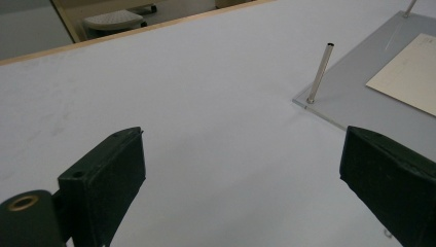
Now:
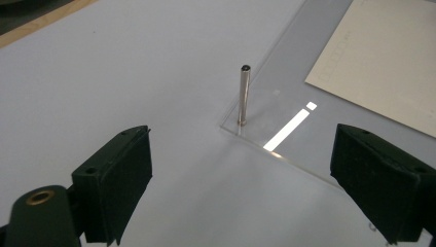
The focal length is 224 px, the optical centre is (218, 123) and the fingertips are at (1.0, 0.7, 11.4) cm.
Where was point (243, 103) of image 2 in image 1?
[316, 83]
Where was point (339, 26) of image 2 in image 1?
[398, 55]
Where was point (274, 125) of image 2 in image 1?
[337, 108]
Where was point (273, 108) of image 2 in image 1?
[337, 97]
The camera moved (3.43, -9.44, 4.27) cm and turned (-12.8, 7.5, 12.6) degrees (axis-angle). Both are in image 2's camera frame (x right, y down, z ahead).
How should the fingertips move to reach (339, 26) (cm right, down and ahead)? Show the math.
In image 1: (398, 55)
Lens distortion: small
With the camera's turn undone = (398, 55) rotated by (12.8, -7.5, -12.6) degrees = (347, -32)
Parallax in y = -32 - 26 = -58 px
Pixels from centre = -32 - 123 = -155 px
Depth = (focal length * move down - pixels from centre * move ahead) / parallax = (224 * (-9.44) - (-155) * 4.27) / (-58) = (-2114.56 - (-661.85)) / (-58) = -1452.71 / (-58) = 25.0 cm
Right of the camera ~ 13.7 cm
Down from the camera ~ -11.0 cm
From the fingertips = (right, down, depth) - fingertips = (13.7, -11.0, 25.0) - (1.0, 0.7, 11.4) = (12.7, -11.7, 13.6) cm
Between the fingers? no
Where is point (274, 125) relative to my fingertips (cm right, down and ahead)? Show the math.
In image 1: (337, 108)
Lens distortion: small
With the camera's turn undone = (337, 108) rotated by (12.8, -7.5, -12.6) degrees = (295, 36)
Parallax in y = 36 - 125 = -89 px
Pixels from centre = 36 - 123 = -87 px
Depth = (focal length * move down - pixels from centre * move ahead) / parallax = (224 * (-9.44) - (-87) * 4.27) / (-89) = (-2114.56 - (-371.49)) / (-89) = -1743.07 / (-89) = 19.6 cm
Right of the camera = (x - centre x) * depth / focal length = (274 - 218) * 19.6 / 224 = 4.9 cm
Down from the camera = (y - centre y) * depth / focal length = (125 - 123) * 19.6 / 224 = 0.2 cm
From the fingertips = (right, down, depth) - fingertips = (4.9, 0.2, 19.6) - (1.0, 0.7, 11.4) = (3.9, -0.5, 8.2) cm
Between the fingers? no
